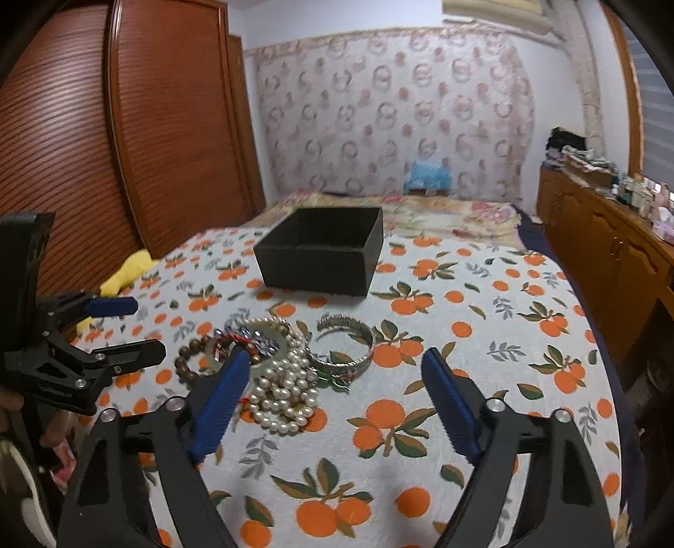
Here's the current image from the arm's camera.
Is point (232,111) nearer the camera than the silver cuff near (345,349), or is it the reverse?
the silver cuff near (345,349)
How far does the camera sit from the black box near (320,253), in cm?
25.9 centimeters
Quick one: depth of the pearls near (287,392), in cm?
17.1 centimeters
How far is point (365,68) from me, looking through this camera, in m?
1.503 meters
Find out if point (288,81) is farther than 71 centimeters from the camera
yes
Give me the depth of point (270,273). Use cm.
29.9 centimeters
